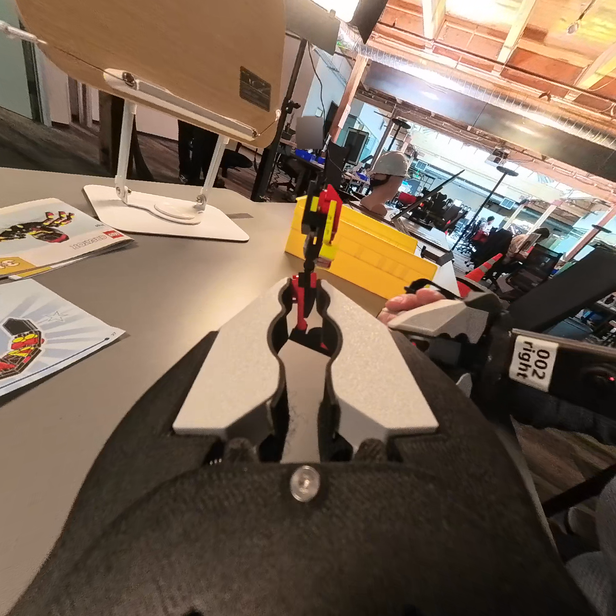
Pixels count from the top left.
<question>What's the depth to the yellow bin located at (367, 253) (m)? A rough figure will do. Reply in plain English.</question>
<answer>In this image, the depth of the yellow bin located at (367, 253) is roughly 0.48 meters.</answer>
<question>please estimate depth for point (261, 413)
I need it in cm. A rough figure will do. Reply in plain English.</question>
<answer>Point (261, 413) sits 7 centimeters from the camera.</answer>
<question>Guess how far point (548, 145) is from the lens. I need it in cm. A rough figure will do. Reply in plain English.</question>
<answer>Measured from the camera, point (548, 145) is 450 centimeters away.</answer>
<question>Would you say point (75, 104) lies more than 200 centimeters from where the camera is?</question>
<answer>Yes</answer>
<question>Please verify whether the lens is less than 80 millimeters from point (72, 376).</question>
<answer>No</answer>
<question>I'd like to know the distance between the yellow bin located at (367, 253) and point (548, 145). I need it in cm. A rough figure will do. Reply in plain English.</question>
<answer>The direct distance between the yellow bin located at (367, 253) and point (548, 145) works out to 634 centimeters.</answer>
